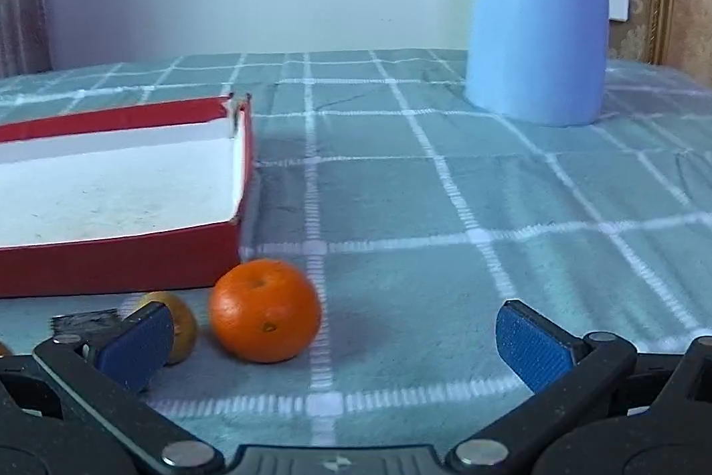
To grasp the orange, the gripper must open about five centimetres.
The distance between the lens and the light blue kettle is forty-one centimetres.
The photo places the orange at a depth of eighteen centimetres.
